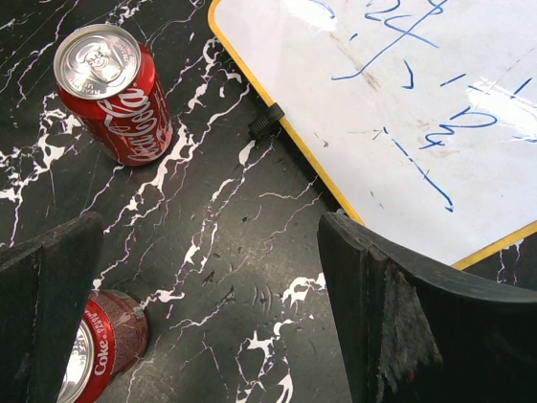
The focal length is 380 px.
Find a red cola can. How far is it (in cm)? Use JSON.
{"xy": [108, 84], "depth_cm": 22.8}
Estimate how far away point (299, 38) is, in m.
0.308
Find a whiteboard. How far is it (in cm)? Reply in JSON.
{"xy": [393, 53], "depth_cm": 27.6}
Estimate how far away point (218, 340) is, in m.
0.292
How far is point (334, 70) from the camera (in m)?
0.296
